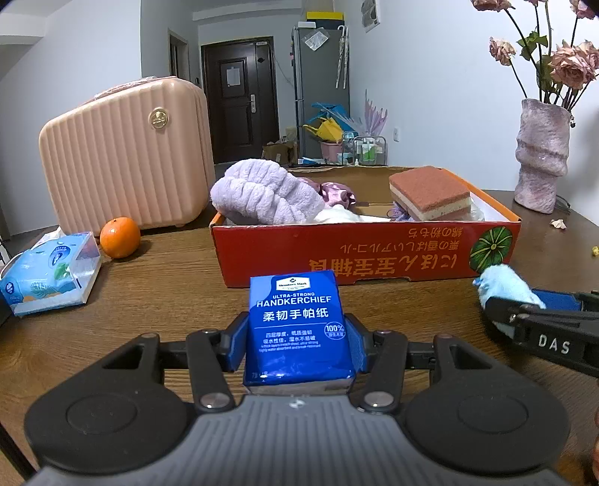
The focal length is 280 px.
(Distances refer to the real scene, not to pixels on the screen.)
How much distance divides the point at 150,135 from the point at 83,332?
27.7 cm

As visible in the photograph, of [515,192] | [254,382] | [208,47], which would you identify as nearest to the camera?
[254,382]

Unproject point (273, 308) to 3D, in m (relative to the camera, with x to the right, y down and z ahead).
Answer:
(-0.013, 0.031, 0.149)

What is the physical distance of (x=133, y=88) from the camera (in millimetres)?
304

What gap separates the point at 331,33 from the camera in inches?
88.87

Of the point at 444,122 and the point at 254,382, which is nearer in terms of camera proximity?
the point at 254,382

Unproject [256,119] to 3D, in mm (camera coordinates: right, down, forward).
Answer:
(-691, -2175, 4280)

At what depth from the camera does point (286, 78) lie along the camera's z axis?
397.4 centimetres

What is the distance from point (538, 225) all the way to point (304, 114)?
8.869 ft

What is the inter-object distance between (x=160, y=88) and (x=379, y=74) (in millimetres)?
1999

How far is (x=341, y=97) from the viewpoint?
2.639 meters

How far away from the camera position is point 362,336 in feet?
0.359

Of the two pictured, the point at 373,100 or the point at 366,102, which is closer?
the point at 373,100

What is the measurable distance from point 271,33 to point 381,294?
4.826 metres

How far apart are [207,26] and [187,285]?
492.5 cm

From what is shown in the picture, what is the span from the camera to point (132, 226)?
1.154 ft

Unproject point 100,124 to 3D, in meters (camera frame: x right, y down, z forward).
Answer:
(-0.297, -0.190, 0.312)

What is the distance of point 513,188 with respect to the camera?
29.43 inches

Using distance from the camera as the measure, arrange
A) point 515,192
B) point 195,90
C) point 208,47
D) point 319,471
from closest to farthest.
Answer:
1. point 319,471
2. point 195,90
3. point 515,192
4. point 208,47

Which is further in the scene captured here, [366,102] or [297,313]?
[366,102]

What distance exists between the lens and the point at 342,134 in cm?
217.4

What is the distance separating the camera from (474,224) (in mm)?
238

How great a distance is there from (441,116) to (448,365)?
4.649ft
